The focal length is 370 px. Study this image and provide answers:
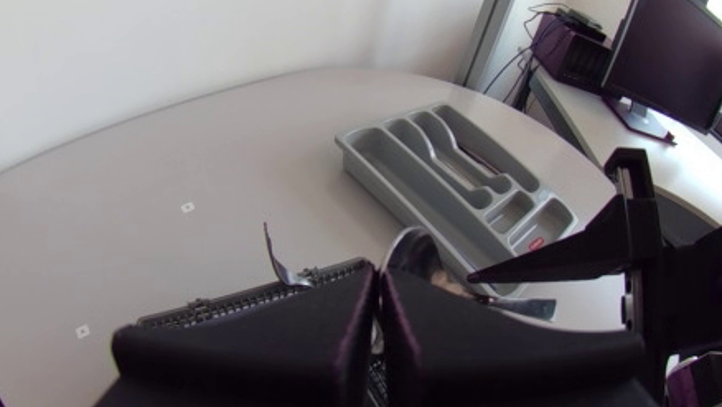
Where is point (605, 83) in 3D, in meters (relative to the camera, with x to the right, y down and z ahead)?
(0.775, -0.370, 0.956)

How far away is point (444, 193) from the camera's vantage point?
0.555 metres

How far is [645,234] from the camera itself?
0.131 meters

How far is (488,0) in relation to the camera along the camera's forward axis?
79.0 cm

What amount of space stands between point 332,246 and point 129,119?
466 millimetres

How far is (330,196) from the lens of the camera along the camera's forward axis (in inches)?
22.28

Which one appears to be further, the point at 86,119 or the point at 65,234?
the point at 86,119

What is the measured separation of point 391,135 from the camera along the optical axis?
603mm

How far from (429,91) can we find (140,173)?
668mm

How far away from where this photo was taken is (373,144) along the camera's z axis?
0.627 m

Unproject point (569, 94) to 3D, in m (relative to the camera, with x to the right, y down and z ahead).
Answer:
(0.719, -0.367, 1.107)

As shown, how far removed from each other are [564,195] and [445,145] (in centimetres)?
27.6

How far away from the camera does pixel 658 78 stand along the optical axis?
36.06 inches

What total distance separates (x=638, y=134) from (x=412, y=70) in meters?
0.846

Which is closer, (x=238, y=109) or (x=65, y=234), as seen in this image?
(x=65, y=234)

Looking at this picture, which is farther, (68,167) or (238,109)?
(238,109)

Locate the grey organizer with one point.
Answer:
(459, 178)

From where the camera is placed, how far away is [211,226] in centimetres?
48.4
